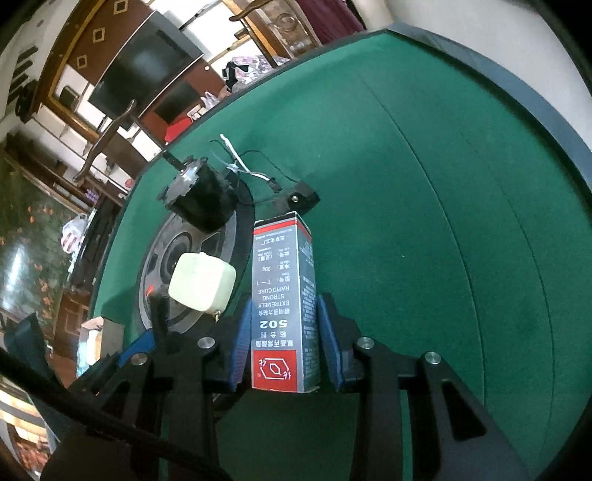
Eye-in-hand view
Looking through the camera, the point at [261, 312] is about 10.8 cm away.
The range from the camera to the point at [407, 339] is 9.6 cm.
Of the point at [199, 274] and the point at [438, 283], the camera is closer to the point at [438, 283].
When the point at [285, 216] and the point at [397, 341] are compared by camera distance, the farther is the point at [285, 216].
